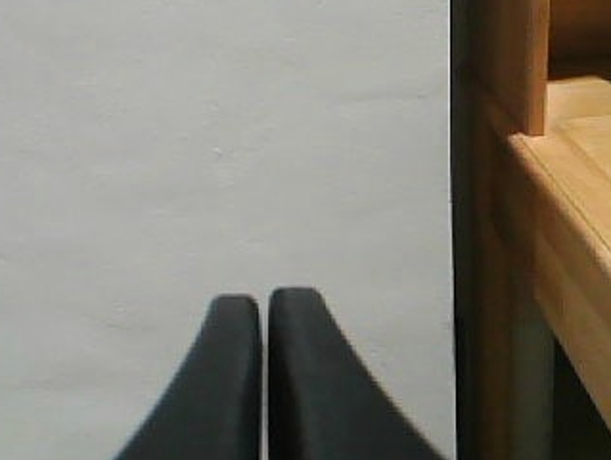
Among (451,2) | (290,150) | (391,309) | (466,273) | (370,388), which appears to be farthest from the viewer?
(466,273)

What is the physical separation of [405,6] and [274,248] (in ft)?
0.808

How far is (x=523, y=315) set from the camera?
984mm

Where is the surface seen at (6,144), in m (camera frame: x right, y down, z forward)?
(-0.257, -0.073, 0.808)

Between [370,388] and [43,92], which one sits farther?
[43,92]

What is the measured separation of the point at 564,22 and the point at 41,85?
55.7 centimetres

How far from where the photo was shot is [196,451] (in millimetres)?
84

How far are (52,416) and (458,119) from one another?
0.481m

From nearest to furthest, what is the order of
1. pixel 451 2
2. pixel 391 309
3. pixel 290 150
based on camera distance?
1. pixel 451 2
2. pixel 290 150
3. pixel 391 309

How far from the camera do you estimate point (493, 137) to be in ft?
2.944

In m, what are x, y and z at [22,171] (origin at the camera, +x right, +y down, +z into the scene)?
(-0.246, -0.050, 0.820)

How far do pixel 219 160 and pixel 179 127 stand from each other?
0.046 m

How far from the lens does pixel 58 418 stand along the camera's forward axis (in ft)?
3.069

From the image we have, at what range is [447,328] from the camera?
0.910 metres

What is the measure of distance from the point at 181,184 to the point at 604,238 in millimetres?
359

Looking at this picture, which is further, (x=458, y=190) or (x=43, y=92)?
(x=458, y=190)

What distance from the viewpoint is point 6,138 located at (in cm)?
80.6

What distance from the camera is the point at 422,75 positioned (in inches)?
31.42

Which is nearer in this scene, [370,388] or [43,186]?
[370,388]

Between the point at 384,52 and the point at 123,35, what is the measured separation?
0.715 feet

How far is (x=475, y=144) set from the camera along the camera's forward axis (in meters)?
0.953

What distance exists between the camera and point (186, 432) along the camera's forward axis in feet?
0.284

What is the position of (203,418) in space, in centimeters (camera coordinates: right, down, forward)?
(-0.9, 1.7, 8.9)
